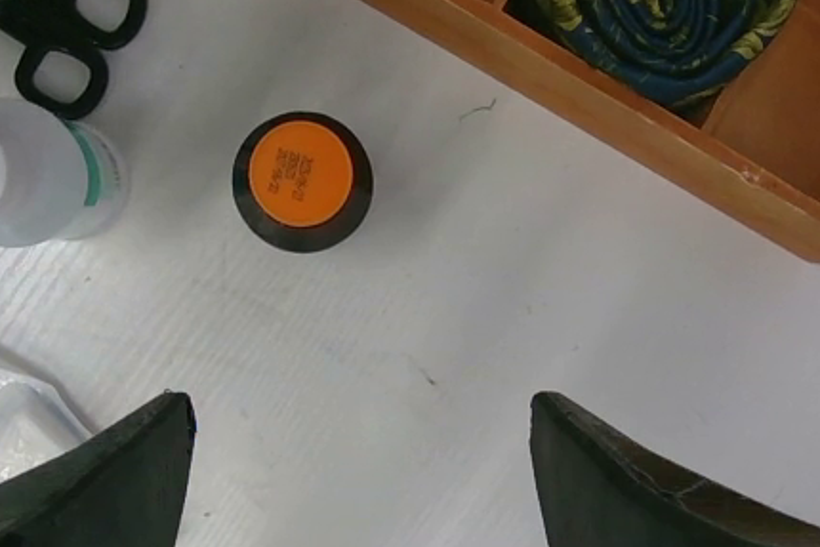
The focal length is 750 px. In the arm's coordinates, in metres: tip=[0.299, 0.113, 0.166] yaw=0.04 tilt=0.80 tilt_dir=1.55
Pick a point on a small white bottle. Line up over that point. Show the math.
Small white bottle: at (20, 176)
Going straight down, the gripper lands at: (337, 329)
Offset right in the picture ~ -0.089 m
Offset up in the picture ~ 0.052 m
Picture right, in the arm's axes = (cos(yaw), sin(yaw)) = (cos(0.04), sin(0.04)) = (0.999, 0.040)
Picture up, in the arm's axes = (-sin(yaw), cos(yaw)) = (-0.040, 0.999)
Move = offset right * picture right + offset up * picture up = -0.089 * (0.999, 0.040) + 0.052 * (-0.040, 0.999) = (-0.091, 0.048) m
Goal = tip + move = (0.299, 0.113) + (-0.091, 0.048) = (0.208, 0.161) m
Length of the move = sqrt((-0.091)**2 + 0.048**2) = 0.103 m
Lined up to begin with (within 0.02 m)? 0.103 >= 0.02, so no
